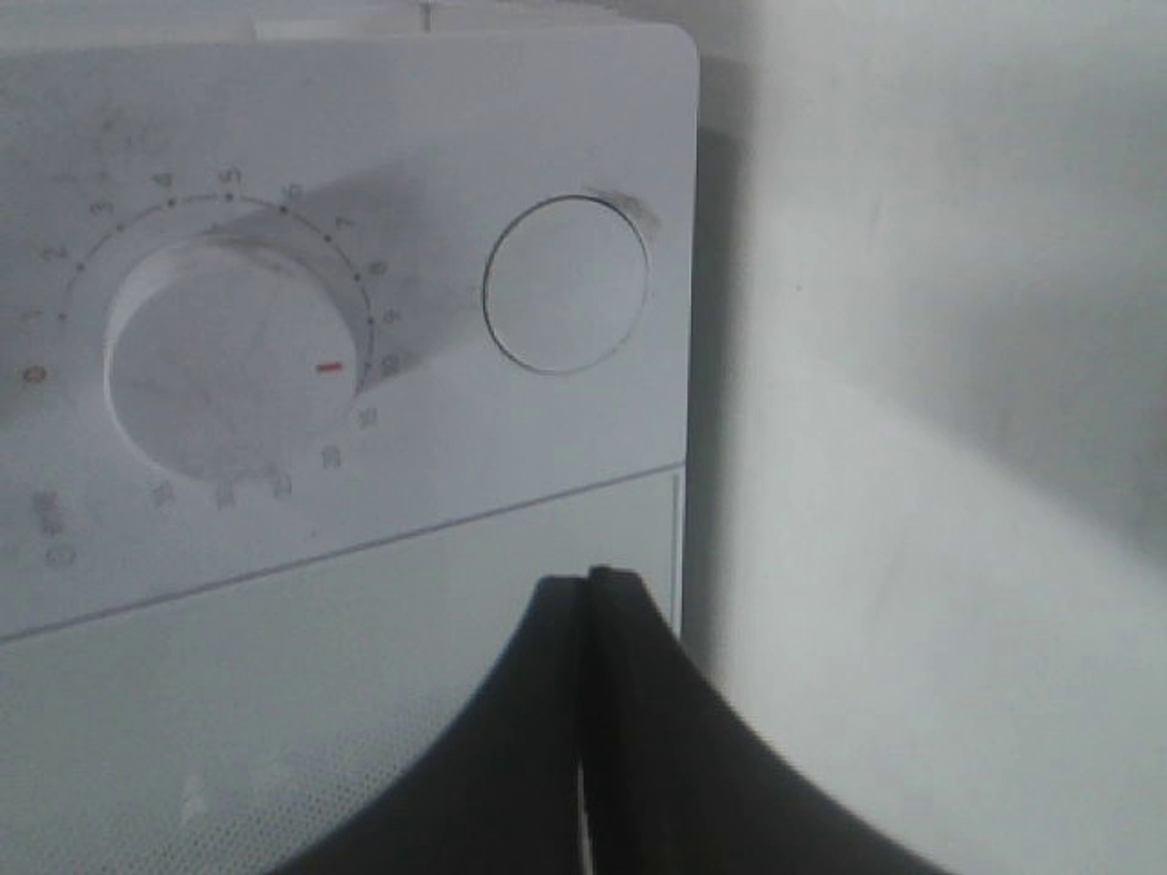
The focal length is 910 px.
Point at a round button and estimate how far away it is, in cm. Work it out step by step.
Position in the image: (568, 285)
Endpoints: (566, 195), (566, 374)
Size in the image = 374 − 195 = 179 px
Real size ≈ 3.5 cm
Depth = focal length × real size ÷ size in the image = 910 × 3.5 ÷ 179 = 17.8 cm
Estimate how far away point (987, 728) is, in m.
0.153
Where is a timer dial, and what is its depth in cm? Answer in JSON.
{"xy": [228, 356], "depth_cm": 13.9}
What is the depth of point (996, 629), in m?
0.148
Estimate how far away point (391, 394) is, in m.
0.168
